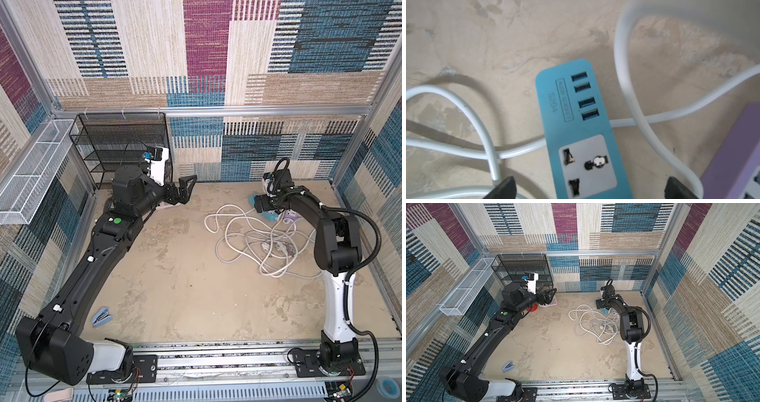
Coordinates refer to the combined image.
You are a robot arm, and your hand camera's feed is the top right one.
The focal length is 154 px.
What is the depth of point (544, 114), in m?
0.112
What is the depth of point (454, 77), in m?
0.160
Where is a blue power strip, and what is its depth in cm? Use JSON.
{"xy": [578, 118], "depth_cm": 11.0}
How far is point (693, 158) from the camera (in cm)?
14.9
